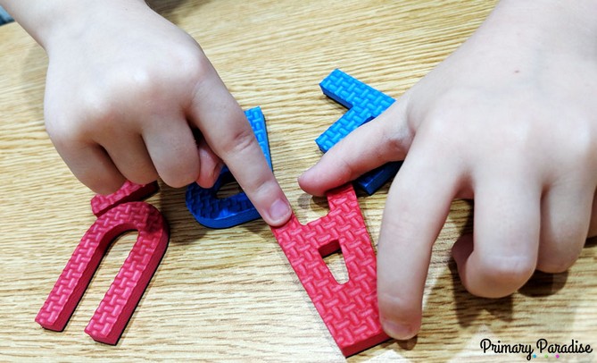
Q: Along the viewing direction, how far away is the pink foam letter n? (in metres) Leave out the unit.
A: 0.200
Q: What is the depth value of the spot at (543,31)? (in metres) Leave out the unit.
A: 0.185
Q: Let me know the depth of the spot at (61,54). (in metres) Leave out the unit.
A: 0.204
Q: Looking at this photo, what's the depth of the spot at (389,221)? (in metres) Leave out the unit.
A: 0.170
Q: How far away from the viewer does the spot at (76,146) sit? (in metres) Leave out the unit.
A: 0.194
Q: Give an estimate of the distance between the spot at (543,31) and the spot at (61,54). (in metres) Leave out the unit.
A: 0.134
